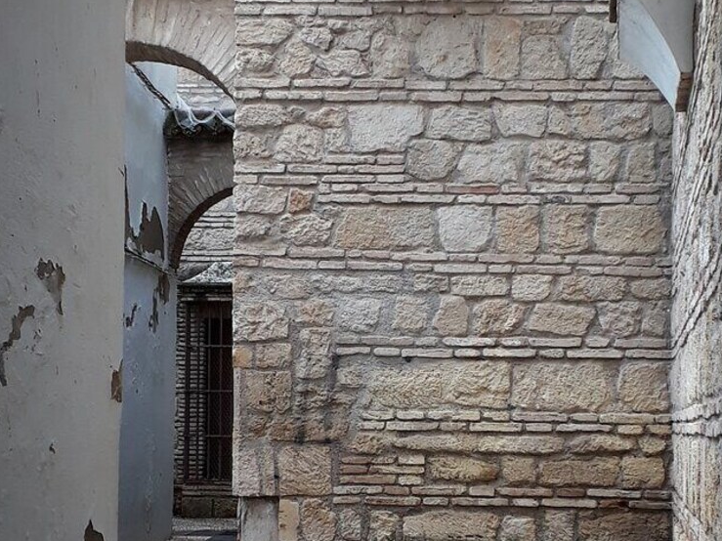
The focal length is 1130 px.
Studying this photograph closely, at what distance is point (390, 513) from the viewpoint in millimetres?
5132

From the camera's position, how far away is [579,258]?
5.22m

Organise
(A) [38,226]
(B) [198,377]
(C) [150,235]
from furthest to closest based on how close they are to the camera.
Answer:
(B) [198,377] > (C) [150,235] > (A) [38,226]

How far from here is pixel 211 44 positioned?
23.6 feet

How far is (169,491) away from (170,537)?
19.5 inches

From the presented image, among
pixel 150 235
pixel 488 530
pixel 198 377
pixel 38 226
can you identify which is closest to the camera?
pixel 38 226

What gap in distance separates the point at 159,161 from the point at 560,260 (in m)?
5.71

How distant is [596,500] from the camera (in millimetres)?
5107

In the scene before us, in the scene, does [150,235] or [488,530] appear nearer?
[488,530]

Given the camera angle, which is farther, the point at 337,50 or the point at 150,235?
the point at 150,235

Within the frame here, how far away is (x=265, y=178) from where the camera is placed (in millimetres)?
5353

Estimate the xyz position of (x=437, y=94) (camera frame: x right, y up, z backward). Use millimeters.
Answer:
(361, 835, -5355)

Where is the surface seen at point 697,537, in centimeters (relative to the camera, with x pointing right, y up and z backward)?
(108, -85, -362)

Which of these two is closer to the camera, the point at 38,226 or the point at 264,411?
the point at 38,226

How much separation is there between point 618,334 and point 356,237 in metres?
1.29

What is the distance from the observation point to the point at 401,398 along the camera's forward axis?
5210mm

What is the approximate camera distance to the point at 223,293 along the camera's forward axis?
43.1 feet

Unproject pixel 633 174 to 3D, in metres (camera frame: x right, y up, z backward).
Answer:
(1.27, 0.45, -5.26)

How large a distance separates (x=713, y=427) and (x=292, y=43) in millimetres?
3120

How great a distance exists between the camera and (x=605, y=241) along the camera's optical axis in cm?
521

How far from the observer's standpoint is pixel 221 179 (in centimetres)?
1041

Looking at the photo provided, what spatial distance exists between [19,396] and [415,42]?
3.86 m

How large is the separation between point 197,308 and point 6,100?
11.6 metres
